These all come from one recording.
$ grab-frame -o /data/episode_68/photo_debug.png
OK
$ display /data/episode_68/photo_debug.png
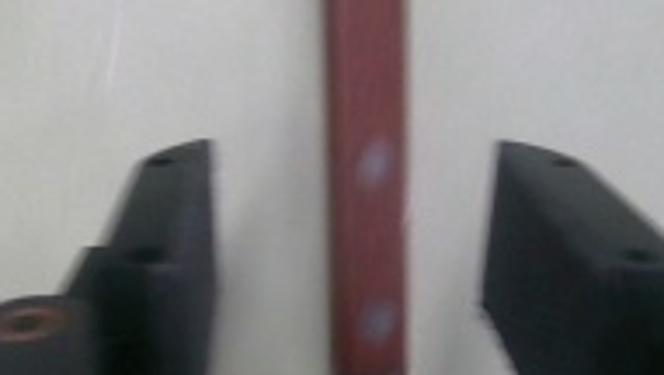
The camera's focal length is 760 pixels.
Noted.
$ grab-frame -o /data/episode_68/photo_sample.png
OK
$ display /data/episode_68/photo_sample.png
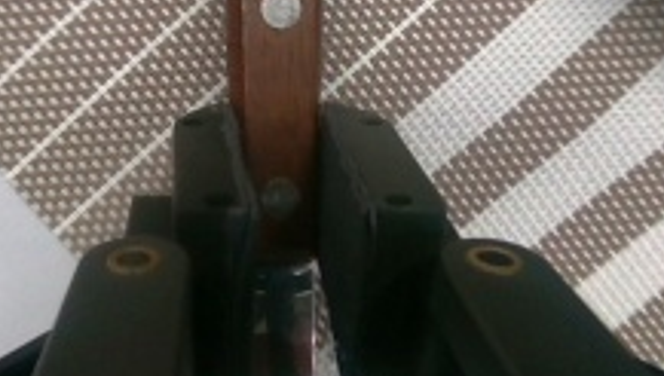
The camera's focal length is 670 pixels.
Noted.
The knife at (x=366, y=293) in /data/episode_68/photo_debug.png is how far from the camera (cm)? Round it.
13

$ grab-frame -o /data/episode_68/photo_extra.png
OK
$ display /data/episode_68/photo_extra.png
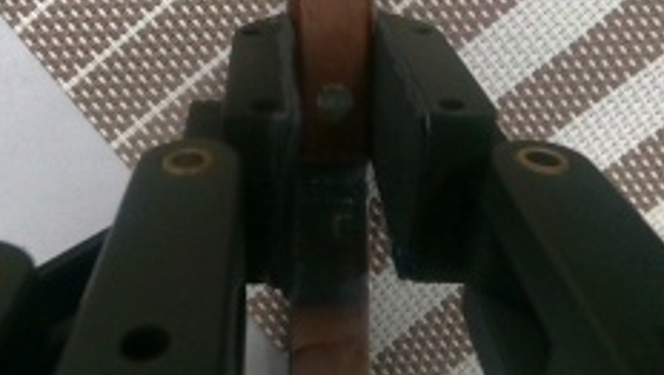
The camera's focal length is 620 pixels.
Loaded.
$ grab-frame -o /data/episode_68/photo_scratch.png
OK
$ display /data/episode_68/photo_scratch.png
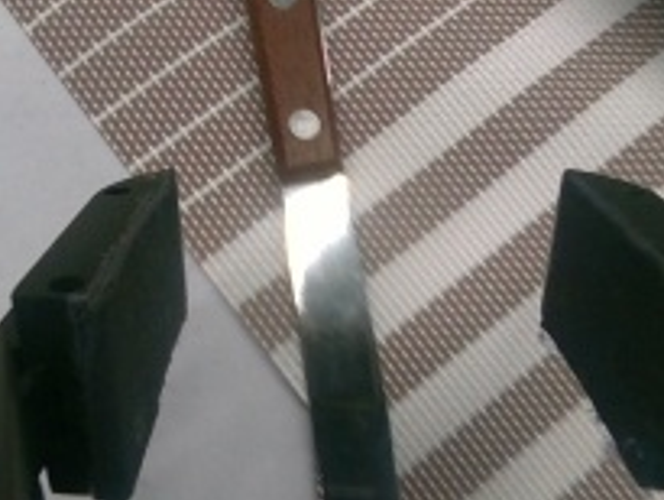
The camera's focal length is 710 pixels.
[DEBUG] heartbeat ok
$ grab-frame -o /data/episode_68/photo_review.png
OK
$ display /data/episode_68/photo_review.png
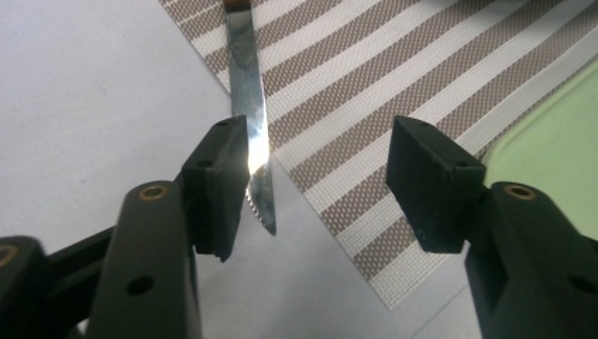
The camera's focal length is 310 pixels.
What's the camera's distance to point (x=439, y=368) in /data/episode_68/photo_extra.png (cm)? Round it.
12

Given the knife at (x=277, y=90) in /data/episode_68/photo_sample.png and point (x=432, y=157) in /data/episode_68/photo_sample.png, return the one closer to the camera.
knife at (x=277, y=90) in /data/episode_68/photo_sample.png

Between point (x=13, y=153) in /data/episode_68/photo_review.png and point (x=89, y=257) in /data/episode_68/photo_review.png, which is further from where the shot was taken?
point (x=13, y=153) in /data/episode_68/photo_review.png

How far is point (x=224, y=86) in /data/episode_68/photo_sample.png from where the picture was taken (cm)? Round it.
12

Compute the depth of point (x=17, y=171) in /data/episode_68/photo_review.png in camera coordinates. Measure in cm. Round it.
13

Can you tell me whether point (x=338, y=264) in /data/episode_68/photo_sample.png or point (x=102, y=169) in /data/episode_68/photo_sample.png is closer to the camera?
point (x=338, y=264) in /data/episode_68/photo_sample.png

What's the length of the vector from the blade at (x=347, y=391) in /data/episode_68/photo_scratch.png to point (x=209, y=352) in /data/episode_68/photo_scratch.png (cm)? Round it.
3

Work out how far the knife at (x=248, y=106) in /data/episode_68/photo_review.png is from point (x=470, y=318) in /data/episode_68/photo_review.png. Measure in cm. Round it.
13

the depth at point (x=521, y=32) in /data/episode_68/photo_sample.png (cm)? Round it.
12

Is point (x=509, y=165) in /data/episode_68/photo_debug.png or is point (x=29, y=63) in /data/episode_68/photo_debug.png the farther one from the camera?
point (x=29, y=63) in /data/episode_68/photo_debug.png

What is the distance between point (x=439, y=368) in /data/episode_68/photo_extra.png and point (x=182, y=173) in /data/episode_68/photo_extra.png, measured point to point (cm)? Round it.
7

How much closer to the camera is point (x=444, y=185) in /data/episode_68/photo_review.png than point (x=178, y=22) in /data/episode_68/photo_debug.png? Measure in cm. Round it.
7

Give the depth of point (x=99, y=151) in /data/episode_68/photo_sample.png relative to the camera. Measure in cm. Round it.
11

